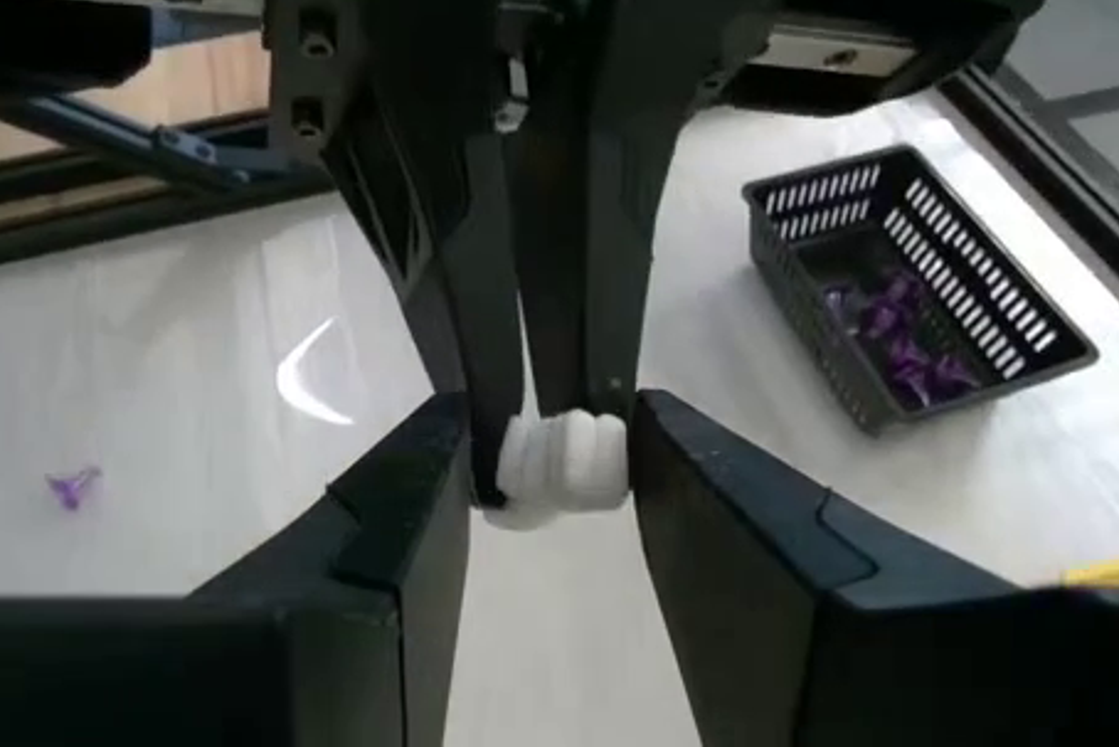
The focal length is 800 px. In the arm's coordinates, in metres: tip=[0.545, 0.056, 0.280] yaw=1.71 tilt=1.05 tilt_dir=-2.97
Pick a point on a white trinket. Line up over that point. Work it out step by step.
White trinket: at (560, 464)
Where the gripper would land: (567, 437)
Gap right in the picture ~ -0.002 m
Gap up in the picture ~ -0.006 m
Picture right, in the arm's axes = (cos(yaw), sin(yaw)) = (cos(1.71), sin(1.71)) = (-0.139, 0.990)
Picture up, in the arm's axes = (-sin(yaw), cos(yaw)) = (-0.990, -0.139)
Move = gap right * picture right + gap up * picture up = -0.002 * (-0.139, 0.990) + (-0.006) * (-0.990, -0.139) = (0.006, -0.001) m
Target = tip + move = (0.545, 0.056) + (0.006, -0.001) = (0.551, 0.055) m
Distance to move = sqrt(0.006**2 + (-0.001)**2) = 0.006 m
Lined up before the move (within 0.02 m)? 0.006 < 0.02, so yes
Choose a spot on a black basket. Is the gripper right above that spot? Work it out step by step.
Black basket: at (905, 289)
Where the gripper would land: (567, 437)
Gap right in the picture ~ 0.214 m
Gap up in the picture ~ 0.240 m
Picture right, in the arm's axes = (cos(yaw), sin(yaw)) = (cos(1.71), sin(1.71)) = (-0.139, 0.990)
Picture up, in the arm's axes = (-sin(yaw), cos(yaw)) = (-0.990, -0.139)
Move = gap right * picture right + gap up * picture up = 0.214 * (-0.139, 0.990) + 0.240 * (-0.990, -0.139) = (-0.267, 0.178) m
Target = tip + move = (0.545, 0.056) + (-0.267, 0.178) = (0.278, 0.234) m
Distance to move = sqrt((-0.267)**2 + 0.178**2) = 0.321 m
Lined up (within 0.02 m)? 0.321 >= 0.02, so no
